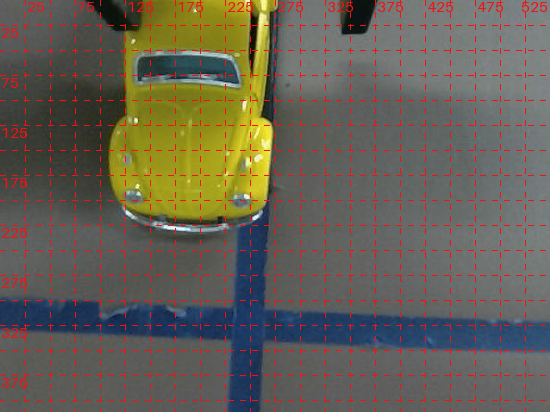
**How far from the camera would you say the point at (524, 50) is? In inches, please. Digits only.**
7.5

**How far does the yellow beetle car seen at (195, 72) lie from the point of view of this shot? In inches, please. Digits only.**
5.8

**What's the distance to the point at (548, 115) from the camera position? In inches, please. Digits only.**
7.3

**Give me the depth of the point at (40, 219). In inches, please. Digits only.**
6.9

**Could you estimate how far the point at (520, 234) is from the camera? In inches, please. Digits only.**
7.1

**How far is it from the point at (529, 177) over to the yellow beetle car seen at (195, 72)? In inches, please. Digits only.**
4.6

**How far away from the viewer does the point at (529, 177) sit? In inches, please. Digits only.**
7.2

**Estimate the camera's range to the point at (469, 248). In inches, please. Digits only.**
7.0

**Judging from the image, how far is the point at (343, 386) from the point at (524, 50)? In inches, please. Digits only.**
5.2

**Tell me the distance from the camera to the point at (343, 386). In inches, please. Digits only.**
6.7

